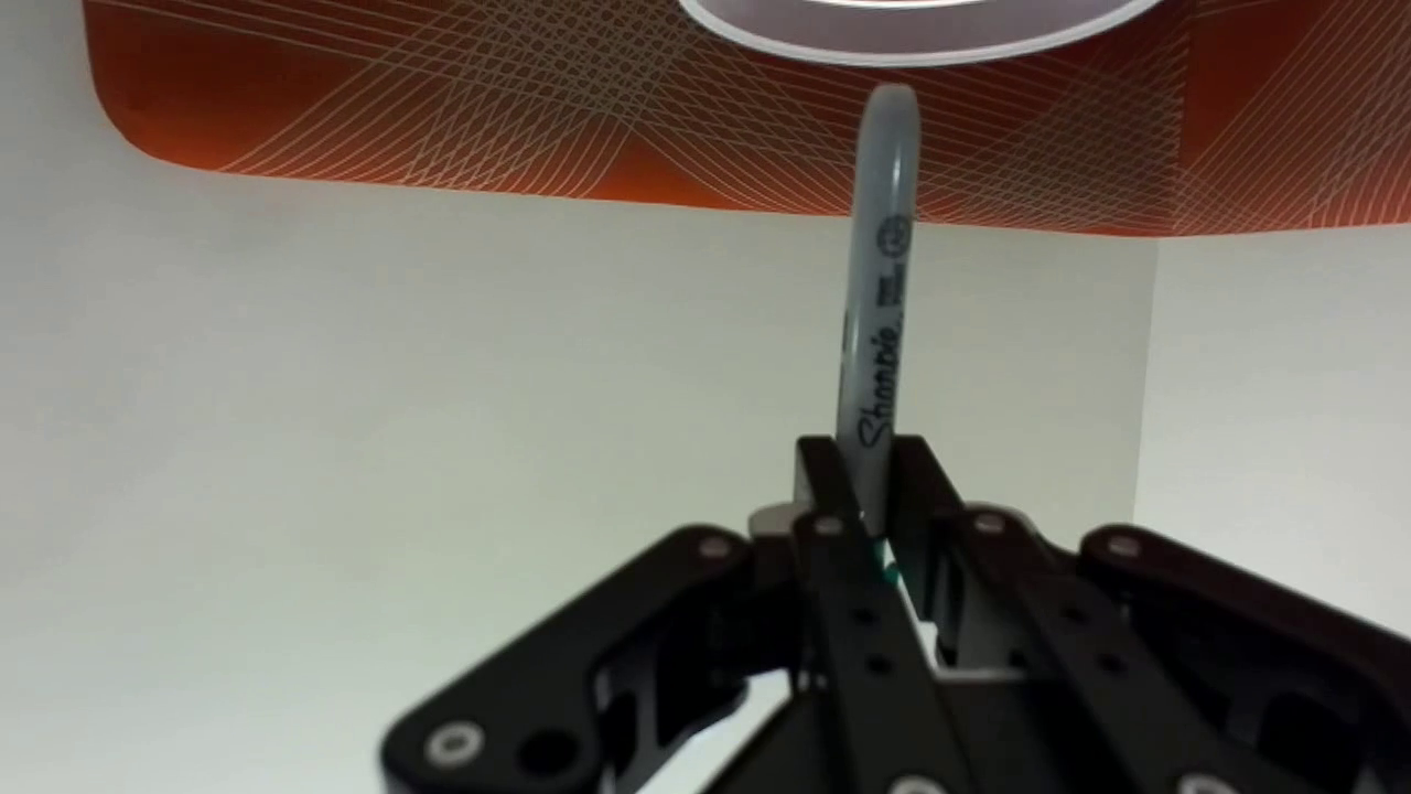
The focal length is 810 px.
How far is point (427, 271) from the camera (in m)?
0.91
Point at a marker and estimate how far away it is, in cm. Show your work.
Pixel: (889, 133)
Endpoints: (846, 307), (903, 311)
Size in the image = √((903 - 846)² + (311 - 307)²) = 57 px
Real size ≈ 1.1 cm
Depth = focal length · real size / size in the image = 810 · 1.1 / 57 = 15.6 cm
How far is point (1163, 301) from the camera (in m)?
1.25
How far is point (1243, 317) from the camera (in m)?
1.15
